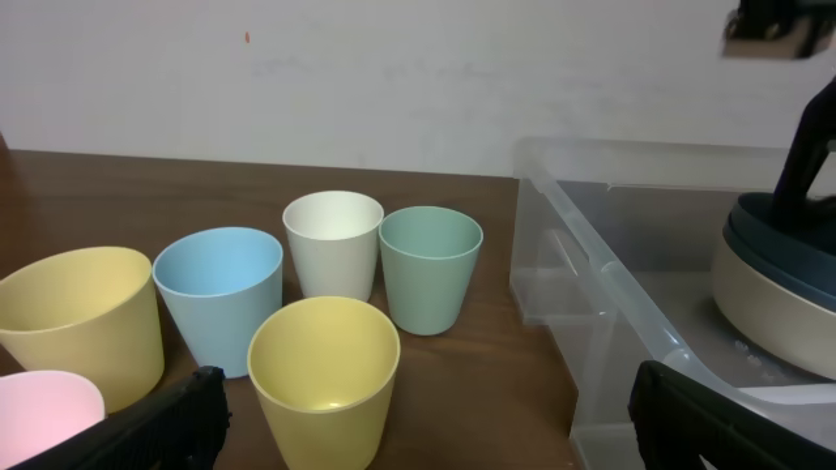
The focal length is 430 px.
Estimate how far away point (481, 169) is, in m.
0.611
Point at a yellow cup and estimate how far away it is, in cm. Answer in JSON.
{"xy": [323, 357], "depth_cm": 25.8}
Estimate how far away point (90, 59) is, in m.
0.527
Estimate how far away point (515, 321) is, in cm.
36.3
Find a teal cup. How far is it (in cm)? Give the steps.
Location: (431, 235)
Edge pixels: (400, 326), (440, 207)
Apparent size = sqrt((440 - 400)^2 + (326 - 207)^2) = 126 px
Real size: about 10.0 cm
Distance from the camera = focal length * real size / apparent size = 430 * 10.0 / 126 = 34.1 cm
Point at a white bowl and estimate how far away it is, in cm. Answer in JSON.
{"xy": [790, 325], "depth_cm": 28.1}
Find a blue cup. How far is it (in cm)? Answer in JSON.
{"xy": [218, 266], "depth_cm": 30.2}
